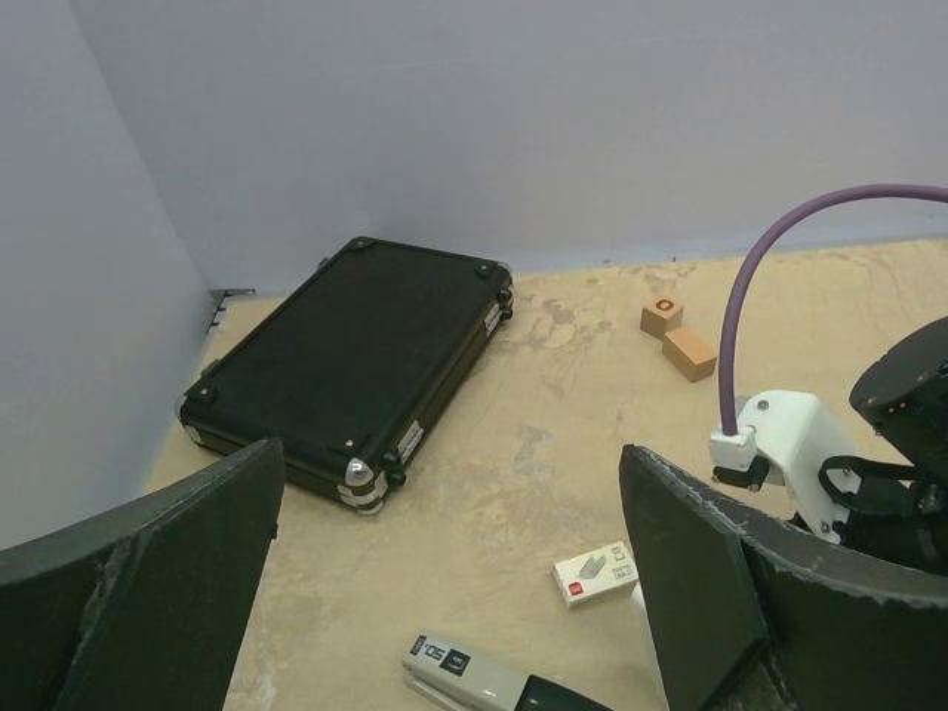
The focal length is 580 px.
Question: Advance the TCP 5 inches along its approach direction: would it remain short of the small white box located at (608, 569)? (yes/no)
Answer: no

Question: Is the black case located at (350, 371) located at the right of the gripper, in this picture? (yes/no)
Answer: no

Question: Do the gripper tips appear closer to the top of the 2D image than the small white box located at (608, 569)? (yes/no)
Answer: yes

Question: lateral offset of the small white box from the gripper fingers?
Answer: right: 3.8 inches

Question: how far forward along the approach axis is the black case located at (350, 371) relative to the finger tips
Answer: approx. 9.9 inches

